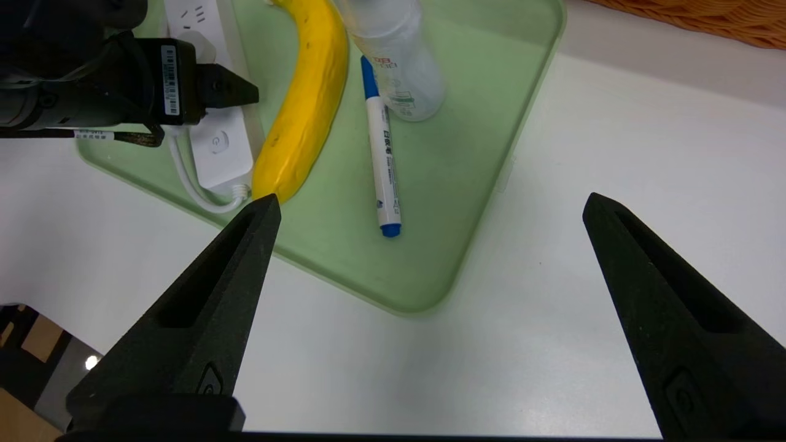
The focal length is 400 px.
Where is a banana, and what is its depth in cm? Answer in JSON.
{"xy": [296, 139], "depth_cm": 29.1}
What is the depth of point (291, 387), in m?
0.298
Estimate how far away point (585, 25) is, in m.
0.296
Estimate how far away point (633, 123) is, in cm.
27.7
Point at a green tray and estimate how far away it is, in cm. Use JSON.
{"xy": [492, 37], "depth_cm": 30.7}
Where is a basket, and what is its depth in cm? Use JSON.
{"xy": [746, 20], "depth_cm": 24.7}
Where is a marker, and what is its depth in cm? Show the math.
Position in the image: (389, 210)
Endpoints: (373, 75), (391, 236)
Apparent size = √((391 - 373)² + (236 - 75)²) = 162 px
Actual size ≈ 12.5 cm
Distance from the camera = focal length · actual size / apparent size = 400 · 12.5 / 162 = 30.9 cm
